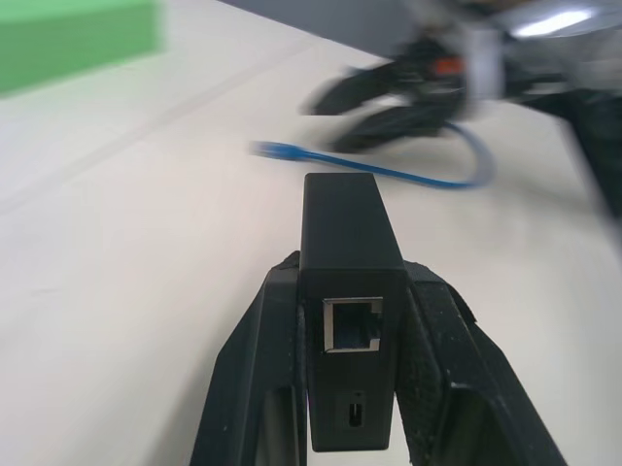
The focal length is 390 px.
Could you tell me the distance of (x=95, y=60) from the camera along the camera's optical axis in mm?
335

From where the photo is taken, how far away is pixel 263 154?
295 mm

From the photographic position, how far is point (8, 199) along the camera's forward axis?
0.700ft

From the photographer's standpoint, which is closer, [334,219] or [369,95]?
[334,219]

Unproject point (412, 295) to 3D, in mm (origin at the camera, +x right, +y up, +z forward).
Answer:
(19, -11, 73)

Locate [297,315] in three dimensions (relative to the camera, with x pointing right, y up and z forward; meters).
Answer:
(-0.002, -0.014, 0.069)

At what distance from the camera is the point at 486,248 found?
26.4 centimetres

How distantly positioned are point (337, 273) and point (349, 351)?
0.056 feet

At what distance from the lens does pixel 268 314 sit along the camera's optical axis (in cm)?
6.8

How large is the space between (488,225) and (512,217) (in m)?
0.03

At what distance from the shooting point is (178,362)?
0.16 metres

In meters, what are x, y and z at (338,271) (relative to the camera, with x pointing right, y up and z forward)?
(0.005, -0.007, 0.070)

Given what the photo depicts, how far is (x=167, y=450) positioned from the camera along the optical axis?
0.451 feet

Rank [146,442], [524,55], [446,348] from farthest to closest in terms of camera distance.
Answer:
[524,55], [146,442], [446,348]

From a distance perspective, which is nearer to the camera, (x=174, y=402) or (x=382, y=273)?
(x=382, y=273)

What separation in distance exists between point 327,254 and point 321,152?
0.25 metres

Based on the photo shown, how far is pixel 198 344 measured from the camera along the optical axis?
17.1cm

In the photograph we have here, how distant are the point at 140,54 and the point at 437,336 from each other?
0.42 meters

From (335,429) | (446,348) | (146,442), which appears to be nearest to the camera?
(446,348)

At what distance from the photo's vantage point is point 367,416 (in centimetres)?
8.2

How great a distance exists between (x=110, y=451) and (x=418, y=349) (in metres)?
0.13
